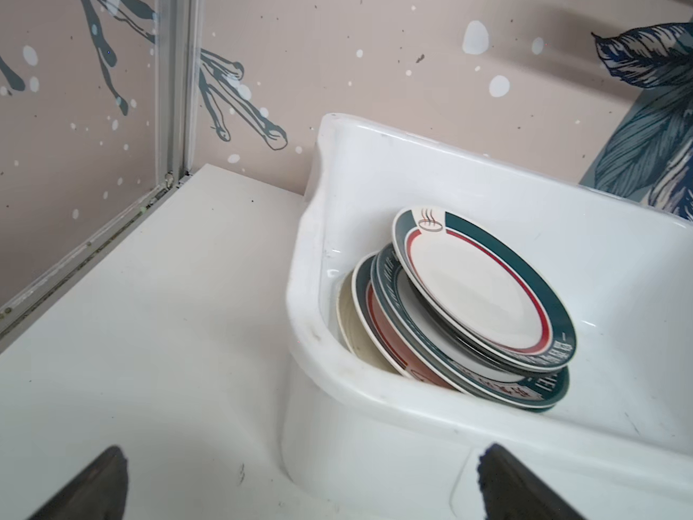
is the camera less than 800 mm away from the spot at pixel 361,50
yes
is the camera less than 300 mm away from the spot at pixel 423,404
yes
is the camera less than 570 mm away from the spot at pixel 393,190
yes
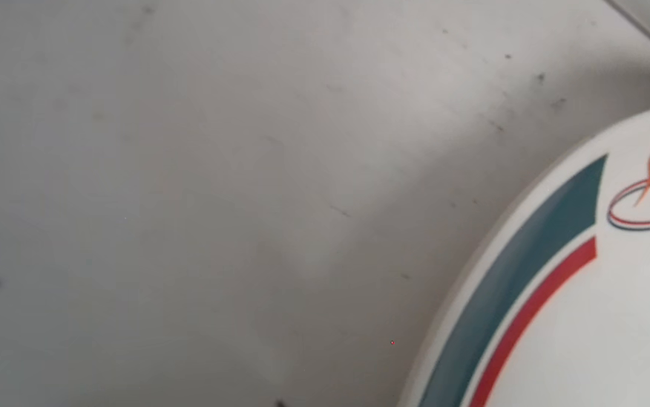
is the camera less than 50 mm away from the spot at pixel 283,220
no
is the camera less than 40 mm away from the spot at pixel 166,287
no
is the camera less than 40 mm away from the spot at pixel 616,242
no
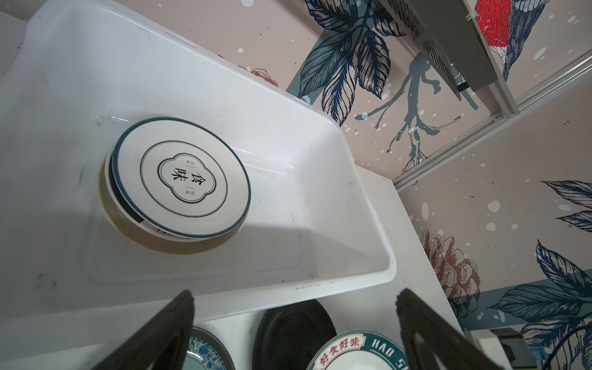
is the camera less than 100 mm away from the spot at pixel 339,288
no
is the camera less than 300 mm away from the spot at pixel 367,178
no
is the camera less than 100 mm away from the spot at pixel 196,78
no
